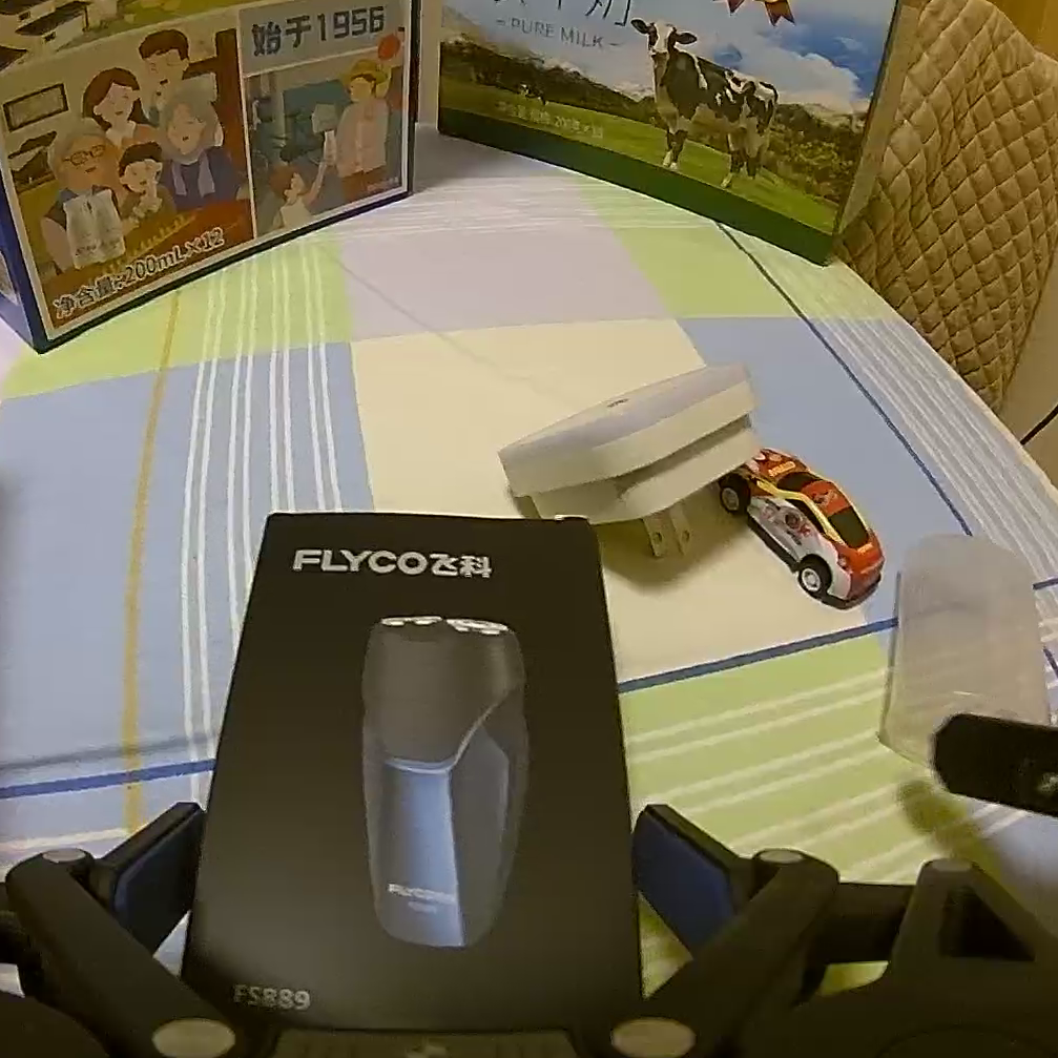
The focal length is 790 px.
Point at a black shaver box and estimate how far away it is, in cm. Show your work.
Pixel: (413, 760)
Edges: (217, 766), (625, 779)
Apparent span = sqrt((625 - 217)^2 + (779 - 766)^2) = 408 px
True span ≈ 7.1 cm
Depth = focal length * true span / apparent span = 790 * 7.1 / 408 = 13.7 cm
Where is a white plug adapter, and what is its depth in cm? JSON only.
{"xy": [630, 443], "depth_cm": 18.6}
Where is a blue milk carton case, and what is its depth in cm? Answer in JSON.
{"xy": [173, 139], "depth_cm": 27.3}
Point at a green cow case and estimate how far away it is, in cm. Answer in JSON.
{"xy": [667, 97], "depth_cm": 35.4}
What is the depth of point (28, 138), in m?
0.228
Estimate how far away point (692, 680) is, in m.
0.209
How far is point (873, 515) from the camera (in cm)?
25.2
